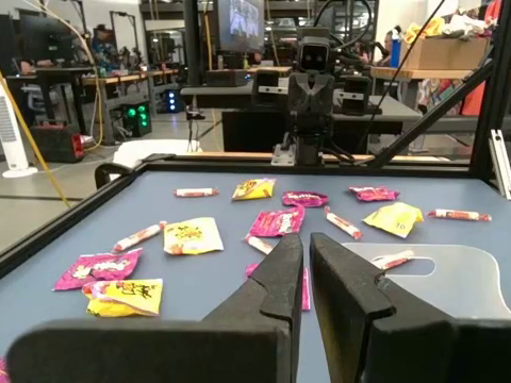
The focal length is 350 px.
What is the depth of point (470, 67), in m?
2.061
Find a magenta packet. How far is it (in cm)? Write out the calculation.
Pixel: (101, 266)
Endpoints: (63, 274), (136, 262)
Apparent size = sqrt((136 - 63)^2 + (274 - 262)^2) = 74 px
Physical size: about 8.4 cm
Distance from the camera = focal length * physical size / apparent size = 350 * 8.4 / 74 = 39.7 cm
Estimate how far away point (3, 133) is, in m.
3.392
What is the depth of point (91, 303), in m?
0.324
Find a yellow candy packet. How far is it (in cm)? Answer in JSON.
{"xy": [394, 218], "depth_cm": 50.5}
